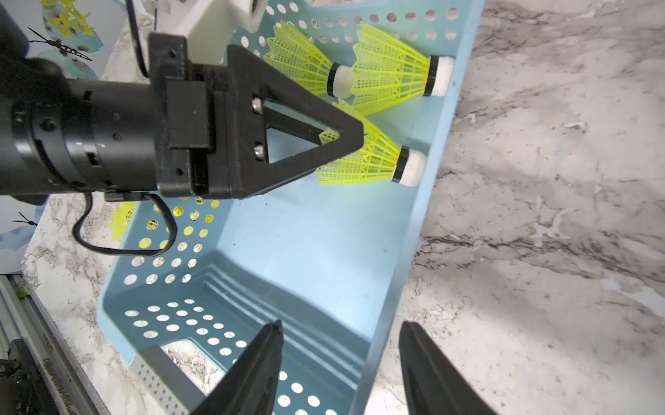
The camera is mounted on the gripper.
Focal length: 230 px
Does the eighth shuttlecock seen at <379, 162> lie on the left-hand or right-hand side of the gripper? right
fingertips to the eighth shuttlecock seen at <379, 162>, forward component along the gripper's axis only? [millimeters] Digits only. 100
